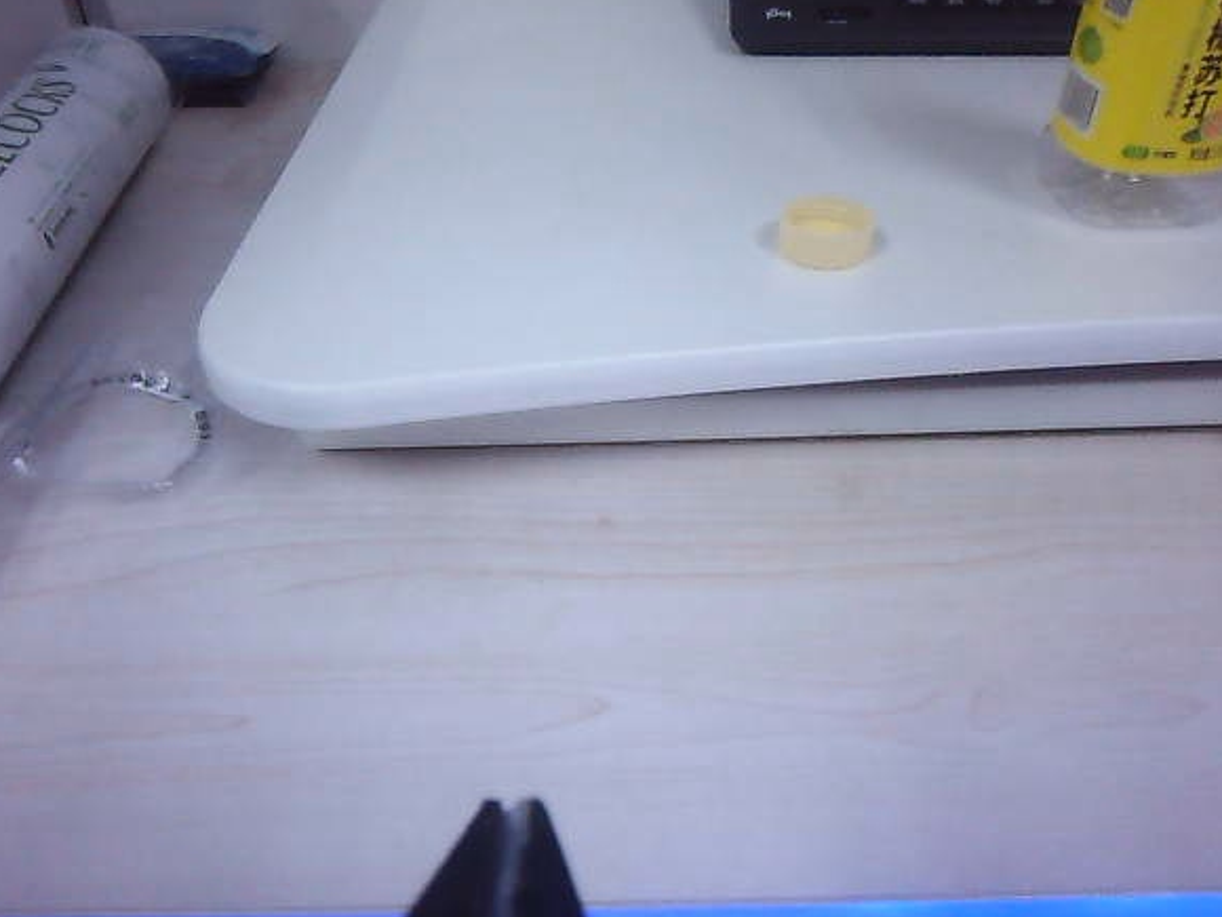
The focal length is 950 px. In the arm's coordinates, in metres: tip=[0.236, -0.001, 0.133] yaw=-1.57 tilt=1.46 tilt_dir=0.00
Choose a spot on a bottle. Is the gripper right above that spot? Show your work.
Bottle: pixel (1168, 70)
Going straight down, the gripper lands: below the image
Error right in the image ~ 0.191 m
Error up in the image ~ 0.278 m
Image right, in the arm's axes = (cos(yaw), sin(yaw)) = (cos(-1.57), sin(-1.57)) = (0.001, -1.000)
Image up, in the arm's axes = (-sin(yaw), cos(yaw)) = (1.000, 0.001)
Move = error right * image right + error up * image up = 0.191 * (0.001, -1.000) + 0.278 * (1.000, 0.001) = (0.278, -0.191) m
New position = tip + move = (0.236, -0.001) + (0.278, -0.191) = (0.514, -0.192) m
Distance to move = sqrt(0.278**2 + (-0.191)**2) = 0.337 m
Lined up (within 0.02 m)? 0.337 >= 0.02, so no
